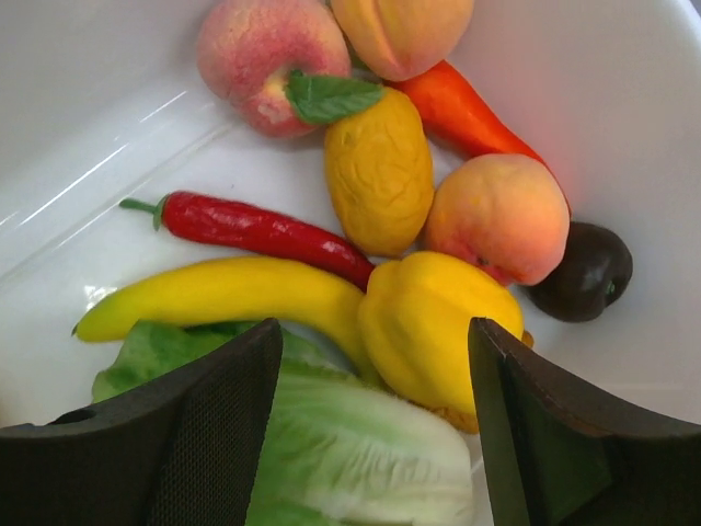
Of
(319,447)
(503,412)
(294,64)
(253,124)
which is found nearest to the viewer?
(503,412)

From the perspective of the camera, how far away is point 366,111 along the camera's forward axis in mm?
232

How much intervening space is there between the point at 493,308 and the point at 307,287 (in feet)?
0.309

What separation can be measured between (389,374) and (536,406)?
155 mm

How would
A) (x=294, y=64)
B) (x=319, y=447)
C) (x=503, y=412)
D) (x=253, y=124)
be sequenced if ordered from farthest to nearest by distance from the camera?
(x=253, y=124), (x=294, y=64), (x=319, y=447), (x=503, y=412)

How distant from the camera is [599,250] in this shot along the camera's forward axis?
258 millimetres

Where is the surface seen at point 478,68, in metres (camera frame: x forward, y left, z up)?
(0.271, -0.075, 0.113)

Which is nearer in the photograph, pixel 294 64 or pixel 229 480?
pixel 229 480

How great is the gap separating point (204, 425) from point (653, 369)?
22.6 cm

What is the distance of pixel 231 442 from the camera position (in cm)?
10.5

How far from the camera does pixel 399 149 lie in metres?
0.234

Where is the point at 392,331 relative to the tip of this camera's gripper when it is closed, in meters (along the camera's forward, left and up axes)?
(0.072, -0.012, -0.012)

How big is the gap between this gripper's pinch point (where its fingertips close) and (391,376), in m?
0.090

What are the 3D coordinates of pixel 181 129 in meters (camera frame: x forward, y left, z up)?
(0.270, 0.092, 0.073)

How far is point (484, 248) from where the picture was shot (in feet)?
0.767

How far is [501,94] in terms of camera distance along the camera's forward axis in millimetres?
271

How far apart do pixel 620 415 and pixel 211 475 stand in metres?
0.075

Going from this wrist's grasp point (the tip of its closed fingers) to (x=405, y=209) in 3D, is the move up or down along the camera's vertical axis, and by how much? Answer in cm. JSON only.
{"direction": "up", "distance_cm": 4.7}

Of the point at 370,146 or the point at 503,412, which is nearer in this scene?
the point at 503,412

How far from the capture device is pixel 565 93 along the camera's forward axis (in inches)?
9.42

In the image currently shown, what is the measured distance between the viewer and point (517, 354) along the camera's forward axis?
106mm

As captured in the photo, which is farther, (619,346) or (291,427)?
(619,346)

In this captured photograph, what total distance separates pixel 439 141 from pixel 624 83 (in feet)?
0.339

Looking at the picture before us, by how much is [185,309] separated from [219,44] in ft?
0.398

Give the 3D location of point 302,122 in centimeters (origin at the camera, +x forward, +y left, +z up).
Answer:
(23.5, 2.3, 6.9)

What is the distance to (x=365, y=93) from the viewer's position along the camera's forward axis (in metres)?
0.227

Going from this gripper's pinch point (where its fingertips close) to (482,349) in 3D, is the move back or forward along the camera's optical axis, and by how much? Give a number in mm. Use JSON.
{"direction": "back", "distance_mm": 25}
